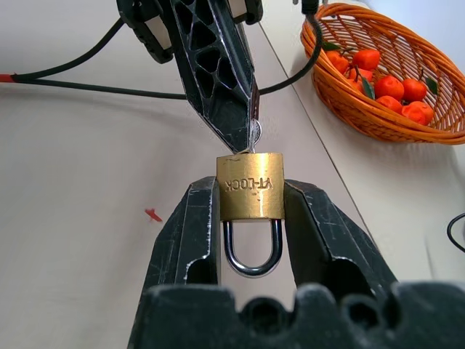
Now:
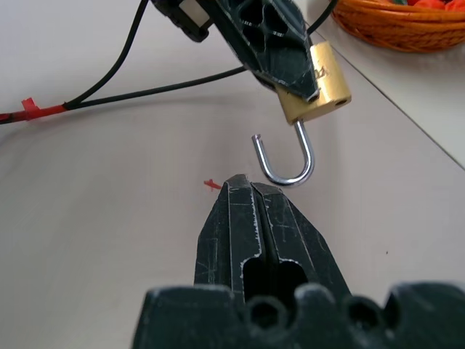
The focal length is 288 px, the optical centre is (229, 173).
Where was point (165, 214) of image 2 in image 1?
[94, 236]
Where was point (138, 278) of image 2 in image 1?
[43, 300]
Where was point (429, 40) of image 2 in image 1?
[383, 132]
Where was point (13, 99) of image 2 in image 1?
out of view
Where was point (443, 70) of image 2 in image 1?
[388, 160]
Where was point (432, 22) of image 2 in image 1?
[389, 121]
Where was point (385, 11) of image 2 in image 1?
[354, 97]
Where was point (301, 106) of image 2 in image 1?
moved
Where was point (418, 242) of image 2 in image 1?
hidden
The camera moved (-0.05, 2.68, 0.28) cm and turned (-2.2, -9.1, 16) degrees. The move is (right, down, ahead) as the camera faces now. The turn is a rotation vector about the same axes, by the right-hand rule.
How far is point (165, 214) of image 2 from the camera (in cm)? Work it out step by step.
In image 1: (94, 236)
Lens distortion: small
Without the rotation = (94, 236) rotated by (2.2, 9.1, -16) degrees = (166, 248)
Parallax in y = 248 − 214 = 34 px
Pixels from centre = 248 − 173 = 75 px
Depth = (focal length × move down − pixels from centre × move ahead) / parallax = (288 × 2.68 − 75 × 0.28) / 34 = (771.84 − 21) / 34 = 750.84 / 34 = 22.1 cm
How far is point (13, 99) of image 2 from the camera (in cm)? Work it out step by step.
In image 1: out of view, so can't triangulate
Depth by eye ≈ 28.1 cm
